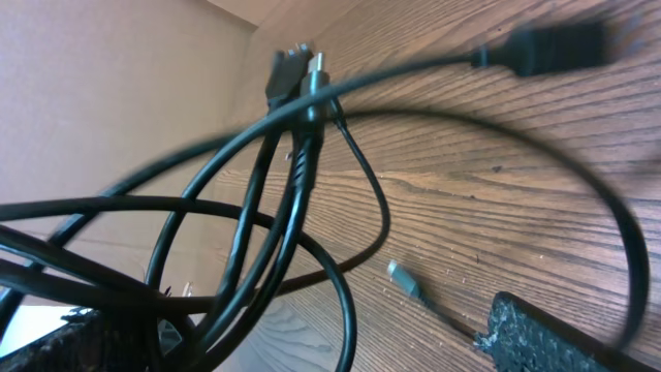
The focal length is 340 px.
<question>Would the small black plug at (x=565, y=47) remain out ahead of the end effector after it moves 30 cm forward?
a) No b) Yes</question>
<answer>a</answer>
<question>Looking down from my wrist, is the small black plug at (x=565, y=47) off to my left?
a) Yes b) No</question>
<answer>b</answer>
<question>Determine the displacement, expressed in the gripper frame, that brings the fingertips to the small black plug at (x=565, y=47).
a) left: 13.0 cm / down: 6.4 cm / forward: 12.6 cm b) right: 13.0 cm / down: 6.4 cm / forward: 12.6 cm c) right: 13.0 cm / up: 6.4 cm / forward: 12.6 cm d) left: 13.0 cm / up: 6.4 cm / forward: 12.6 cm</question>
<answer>c</answer>
